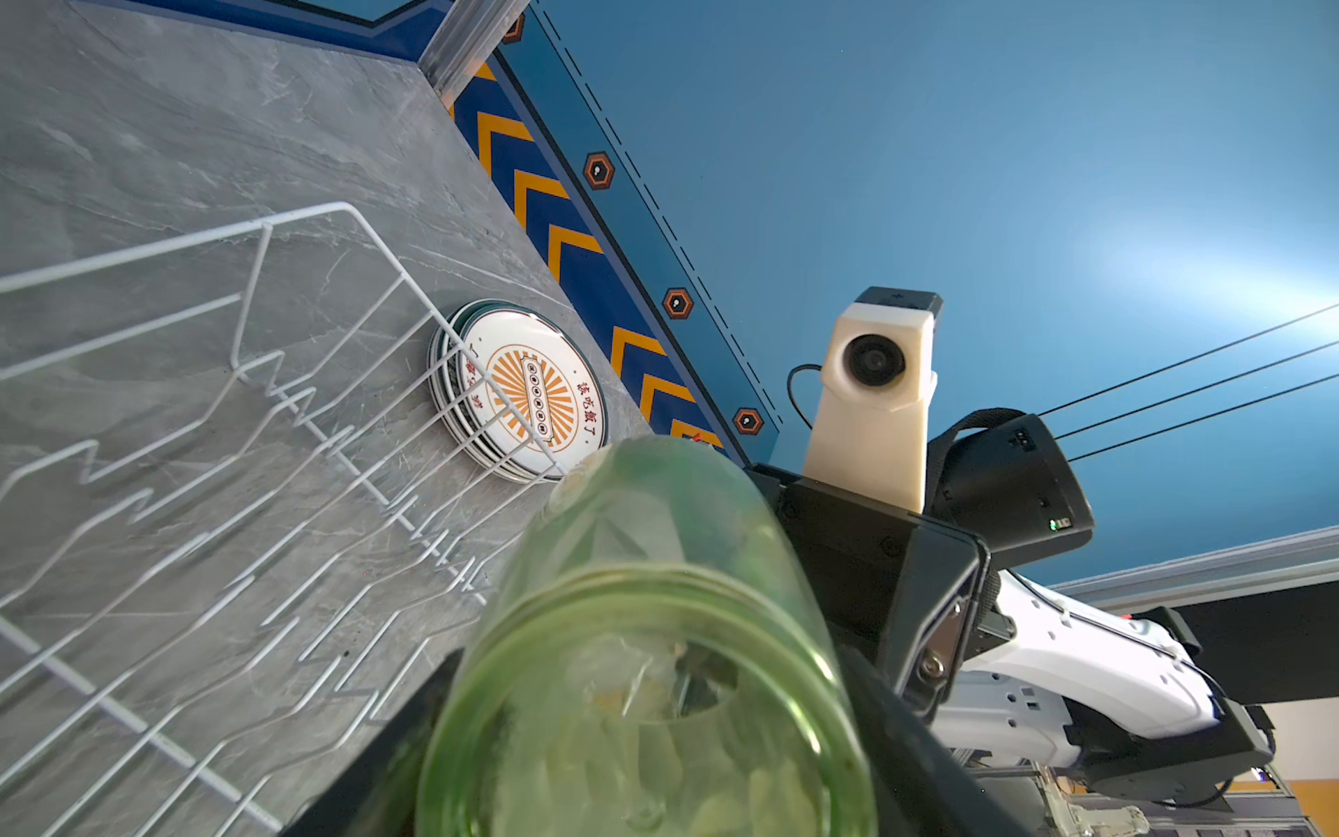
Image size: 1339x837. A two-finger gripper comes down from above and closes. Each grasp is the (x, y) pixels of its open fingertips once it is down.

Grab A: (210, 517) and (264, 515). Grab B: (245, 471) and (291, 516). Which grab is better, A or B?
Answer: B

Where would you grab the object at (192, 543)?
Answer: [[222, 496], [258, 531]]

